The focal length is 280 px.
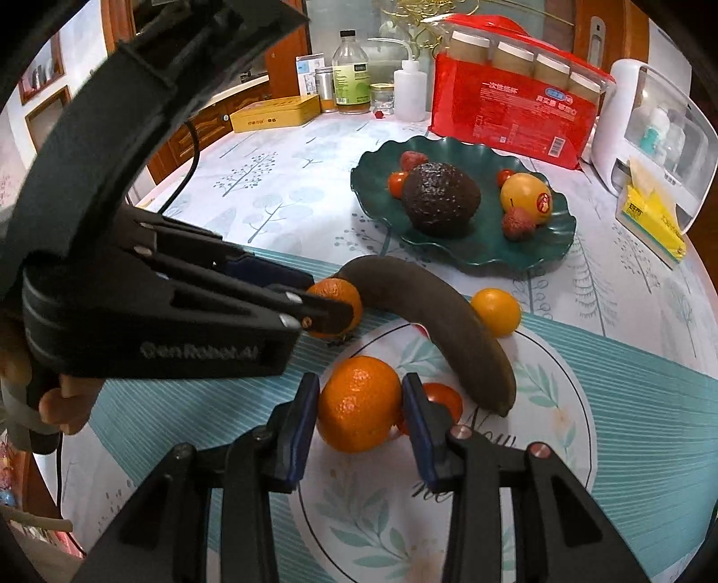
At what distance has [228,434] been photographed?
0.14 metres

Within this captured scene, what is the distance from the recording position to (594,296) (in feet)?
0.61

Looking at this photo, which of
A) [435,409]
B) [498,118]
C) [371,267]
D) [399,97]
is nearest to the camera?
[435,409]

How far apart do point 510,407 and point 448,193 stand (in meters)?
0.15

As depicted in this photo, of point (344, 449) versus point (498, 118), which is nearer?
point (344, 449)

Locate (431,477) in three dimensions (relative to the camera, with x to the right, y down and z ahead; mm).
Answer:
(21, 48, 66)

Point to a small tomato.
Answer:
[441, 399]

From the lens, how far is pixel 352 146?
357mm

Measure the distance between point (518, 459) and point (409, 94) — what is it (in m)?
0.55

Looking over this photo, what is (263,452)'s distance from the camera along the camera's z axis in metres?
0.07

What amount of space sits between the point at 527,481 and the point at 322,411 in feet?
0.28

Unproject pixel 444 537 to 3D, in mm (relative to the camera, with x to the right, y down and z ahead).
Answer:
(46, 125, 106)

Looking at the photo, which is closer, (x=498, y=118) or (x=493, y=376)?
(x=493, y=376)

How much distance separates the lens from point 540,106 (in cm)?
25.9

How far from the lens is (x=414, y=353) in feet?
0.56

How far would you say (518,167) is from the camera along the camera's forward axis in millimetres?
278

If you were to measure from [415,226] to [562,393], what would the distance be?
0.17 m

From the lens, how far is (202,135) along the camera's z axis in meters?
1.03
